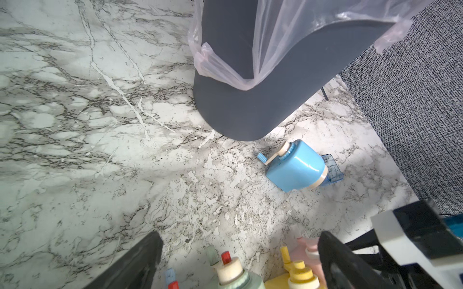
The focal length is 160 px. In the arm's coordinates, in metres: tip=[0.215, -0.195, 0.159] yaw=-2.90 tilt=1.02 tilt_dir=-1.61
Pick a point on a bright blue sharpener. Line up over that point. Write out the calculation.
Bright blue sharpener: pixel (298, 167)
Spot straight below the gripper: (191, 240)
Offset right in the image: about 0.136 m
Offset up in the image: about 0.090 m
Image right, in the arm's axes = (cos(yaw), sin(yaw)) = (cos(-2.90), sin(-2.90)) = (-0.971, -0.239)
Image up, in the arm's axes = (-sin(yaw), cos(yaw)) = (0.239, -0.971)
Move = offset right * image right + offset up * image up = 0.136 * (-0.971, -0.239) + 0.090 * (0.239, -0.971) = (-0.111, -0.120) m
Goal = tip + move = (0.215, -0.195) + (-0.111, -0.120) = (0.104, -0.315) m
Length of the move = sqrt((-0.111)^2 + (-0.120)^2) = 0.163 m
Lined up before the move (within 0.02 m)? 0.163 >= 0.02, so no
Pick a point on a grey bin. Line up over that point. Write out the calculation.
Grey bin: pixel (243, 114)
Spot straight below the gripper: (191, 240)
Offset right in the image: about 0.046 m
Offset up in the image: about 0.156 m
Image right, in the arm's axes = (cos(yaw), sin(yaw)) = (cos(-2.90), sin(-2.90)) = (-0.971, -0.239)
Image up, in the arm's axes = (-sin(yaw), cos(yaw)) = (0.239, -0.971)
Move = offset right * image right + offset up * image up = 0.046 * (-0.971, -0.239) + 0.156 * (0.239, -0.971) = (-0.007, -0.162) m
Goal = tip + move = (0.215, -0.195) + (-0.007, -0.162) = (0.208, -0.357) m
Length of the move = sqrt((-0.007)^2 + (-0.162)^2) = 0.162 m
Lined up before the move (within 0.02 m)? 0.162 >= 0.02, so no
